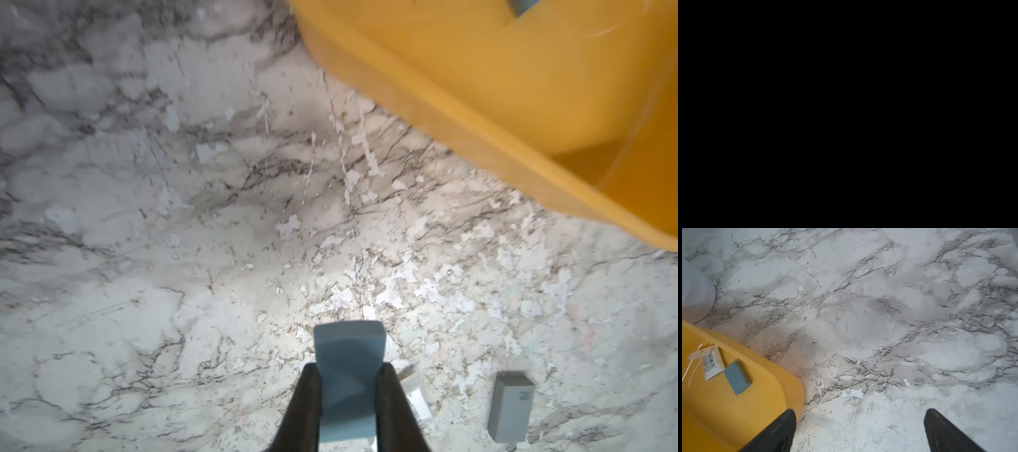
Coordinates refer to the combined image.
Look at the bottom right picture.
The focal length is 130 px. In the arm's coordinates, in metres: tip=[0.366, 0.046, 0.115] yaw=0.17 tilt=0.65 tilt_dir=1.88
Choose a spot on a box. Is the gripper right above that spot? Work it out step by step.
Box: pixel (726, 409)
Going straight down, the gripper lands at: (865, 391)
Offset right in the image ≈ -0.226 m
Offset up in the image ≈ -0.031 m
Image right, in the arm's axes = (cos(yaw), sin(yaw)) = (cos(0.17), sin(0.17)) = (0.986, 0.169)
Image up, in the arm's axes = (-sin(yaw), cos(yaw)) = (-0.169, 0.986)
Move = offset right × image right + offset up × image up = -0.226 × (0.986, 0.169) + (-0.031) × (-0.169, 0.986) = (-0.218, -0.069) m
New position = tip + move = (0.366, 0.046) + (-0.218, -0.069) = (0.148, -0.023) m
Length of the move = √((-0.218)² + (-0.069)²) = 0.229 m
Lined up (within 0.02 m)? 0.229 ≥ 0.02, so no
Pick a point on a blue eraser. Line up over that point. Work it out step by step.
Blue eraser: pixel (737, 378)
Going straight down, the gripper lands at: (865, 391)
Offset right in the image ≈ -0.202 m
Offset up in the image ≈ 0.015 m
Image right, in the arm's axes = (cos(yaw), sin(yaw)) = (cos(0.17), sin(0.17)) = (0.986, 0.169)
Image up, in the arm's axes = (-sin(yaw), cos(yaw)) = (-0.169, 0.986)
Move = offset right × image right + offset up × image up = -0.202 × (0.986, 0.169) + 0.015 × (-0.169, 0.986) = (-0.202, -0.019) m
New position = tip + move = (0.366, 0.046) + (-0.202, -0.019) = (0.164, 0.027) m
Length of the move = √((-0.202)² + (-0.019)²) = 0.203 m
Lined up to begin with (within 0.02 m)? 0.203 ≥ 0.02, so no
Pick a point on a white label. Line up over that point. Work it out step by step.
White label: pixel (711, 363)
Going straight down, the gripper lands at: (865, 391)
Offset right in the image ≈ -0.253 m
Offset up in the image ≈ 0.036 m
Image right, in the arm's axes = (cos(yaw), sin(yaw)) = (cos(0.17), sin(0.17)) = (0.986, 0.169)
Image up, in the arm's axes = (-sin(yaw), cos(yaw)) = (-0.169, 0.986)
Move = offset right × image right + offset up × image up = -0.253 × (0.986, 0.169) + 0.036 × (-0.169, 0.986) = (-0.256, -0.007) m
New position = tip + move = (0.366, 0.046) + (-0.256, -0.007) = (0.110, 0.039) m
Length of the move = √((-0.256)² + (-0.007)²) = 0.256 m
Lined up to begin with (within 0.02 m)? 0.256 ≥ 0.02, so no
